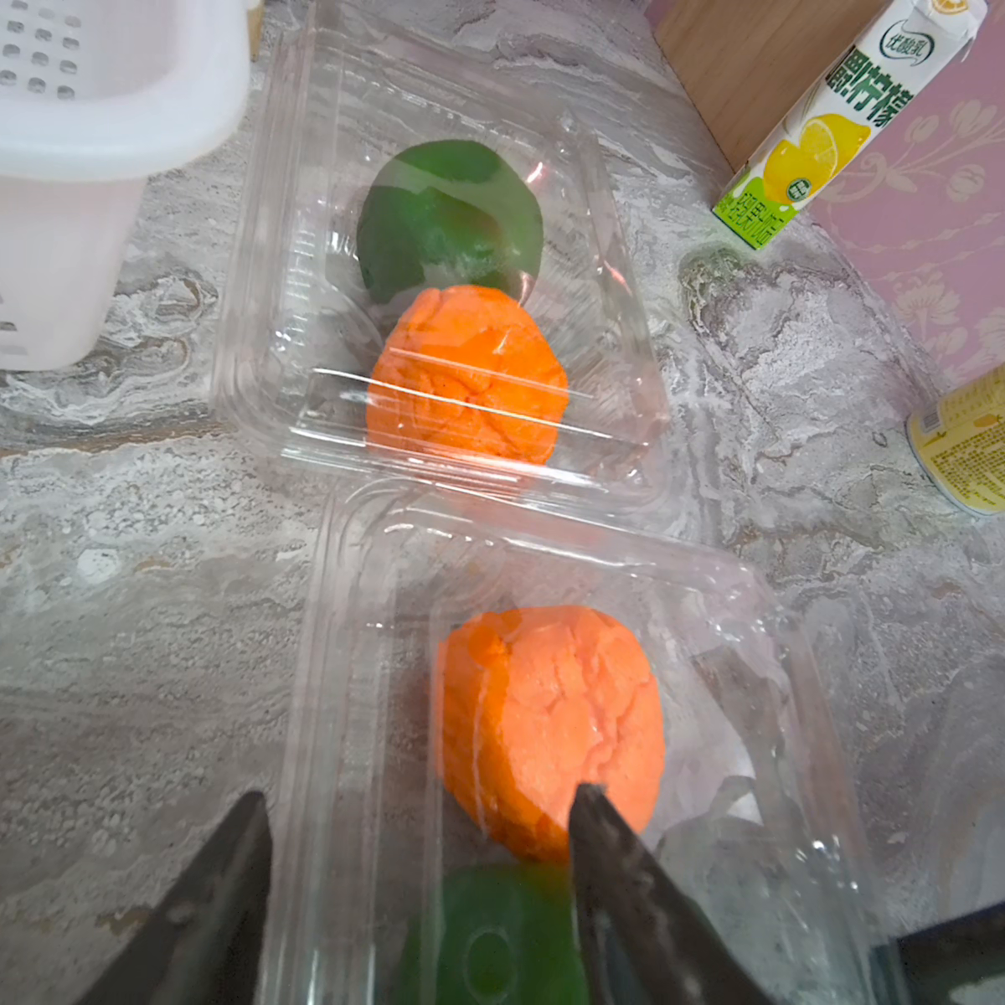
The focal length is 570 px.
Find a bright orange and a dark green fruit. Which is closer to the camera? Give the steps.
Bright orange: at (543, 675), depth ~ 13.9 cm
Dark green fruit: at (448, 228), depth ~ 19.7 cm
Depths: 13.9 < 19.7
Closer to the camera: bright orange
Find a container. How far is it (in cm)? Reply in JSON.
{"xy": [370, 92], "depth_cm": 31.3}
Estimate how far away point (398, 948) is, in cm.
14.6
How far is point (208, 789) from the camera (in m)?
0.147
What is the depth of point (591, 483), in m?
0.245
